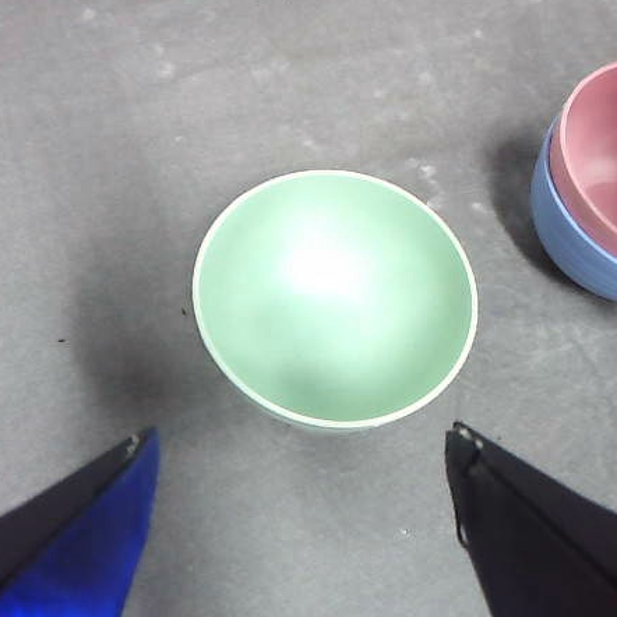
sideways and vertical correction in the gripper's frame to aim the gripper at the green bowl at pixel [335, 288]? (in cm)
Move the gripper 2.1 centimetres to the right and 5.4 centimetres down.
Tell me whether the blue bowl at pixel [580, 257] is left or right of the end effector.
Right.
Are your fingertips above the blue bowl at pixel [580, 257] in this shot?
No.
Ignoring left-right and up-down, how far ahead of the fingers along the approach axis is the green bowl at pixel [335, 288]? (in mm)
About 277 millimetres along the axis.
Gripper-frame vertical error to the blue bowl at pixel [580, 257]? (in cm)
For the arm to point straight at the blue bowl at pixel [580, 257], its up/down shift in the gripper's own frame is 2.8 centimetres down.
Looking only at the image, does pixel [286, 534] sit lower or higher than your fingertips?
Pixel [286, 534] is lower in the image.
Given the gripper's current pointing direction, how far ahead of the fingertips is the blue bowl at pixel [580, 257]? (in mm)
254 millimetres more.
